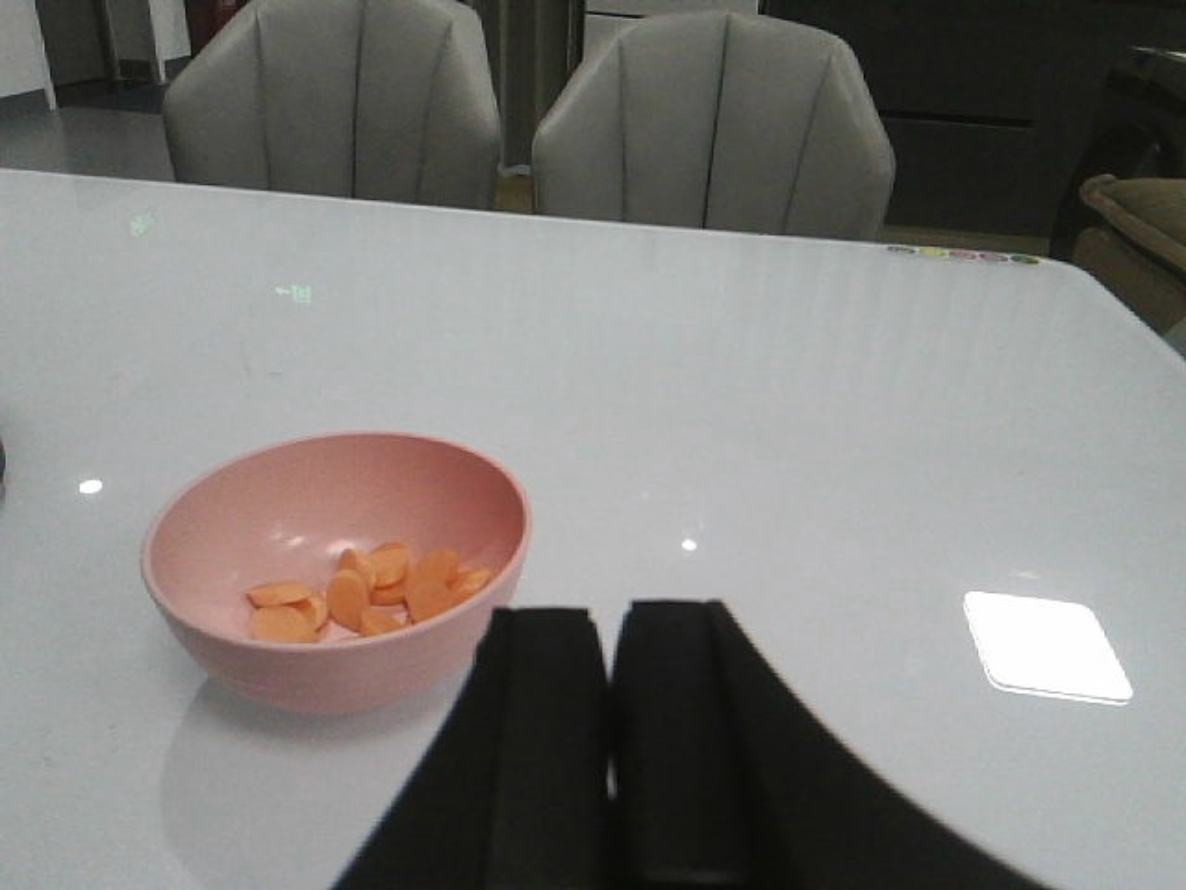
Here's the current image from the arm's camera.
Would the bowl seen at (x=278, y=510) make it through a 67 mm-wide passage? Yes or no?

No.

